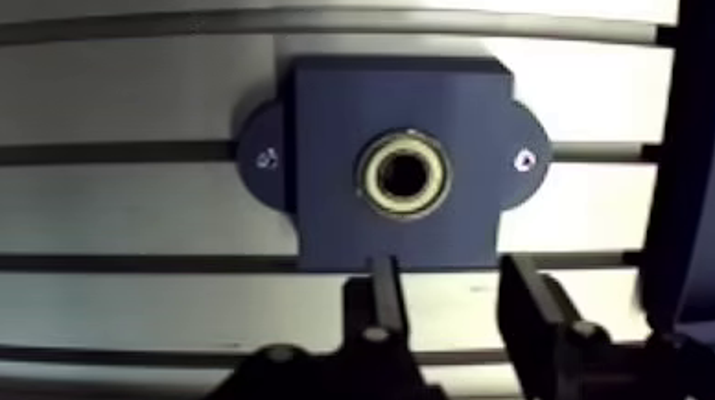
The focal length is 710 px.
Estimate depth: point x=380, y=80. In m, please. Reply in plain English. From where the picture was taken, point x=380, y=80 is about 0.234 meters away.
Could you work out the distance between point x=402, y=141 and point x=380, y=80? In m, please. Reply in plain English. Taking depth into account, point x=402, y=141 and point x=380, y=80 are 0.022 meters apart.
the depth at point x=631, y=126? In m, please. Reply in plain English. Along the camera's viewing axis, point x=631, y=126 is 0.271 meters out.
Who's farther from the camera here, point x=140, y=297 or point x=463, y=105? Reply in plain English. Between point x=463, y=105 and point x=140, y=297, the one that lies farther from the camera is point x=140, y=297.
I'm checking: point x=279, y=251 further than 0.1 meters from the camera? yes
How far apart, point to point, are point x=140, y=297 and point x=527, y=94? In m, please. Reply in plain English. Taking depth into account, point x=140, y=297 and point x=527, y=94 are 0.180 meters apart.
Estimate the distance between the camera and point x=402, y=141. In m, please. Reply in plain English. The camera's distance to point x=402, y=141 comes out to 0.241 meters.
